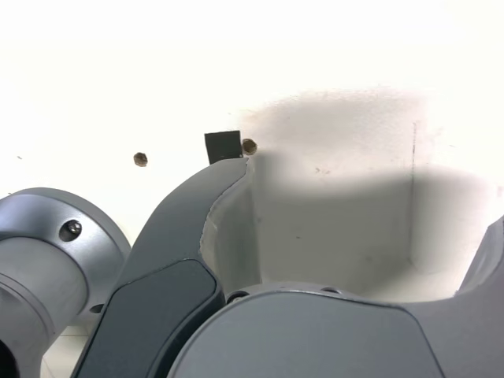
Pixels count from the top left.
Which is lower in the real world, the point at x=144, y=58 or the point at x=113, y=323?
point at x=144, y=58

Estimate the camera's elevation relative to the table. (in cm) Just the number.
16.7

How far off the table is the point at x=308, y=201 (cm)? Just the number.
0.0

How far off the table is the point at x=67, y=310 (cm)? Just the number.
4.0

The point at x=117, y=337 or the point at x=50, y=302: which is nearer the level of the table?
point at x=50, y=302

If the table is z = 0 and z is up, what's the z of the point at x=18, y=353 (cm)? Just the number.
7.4

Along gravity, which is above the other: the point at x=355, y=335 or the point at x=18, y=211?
point at x=355, y=335

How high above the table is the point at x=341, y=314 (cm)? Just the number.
12.1

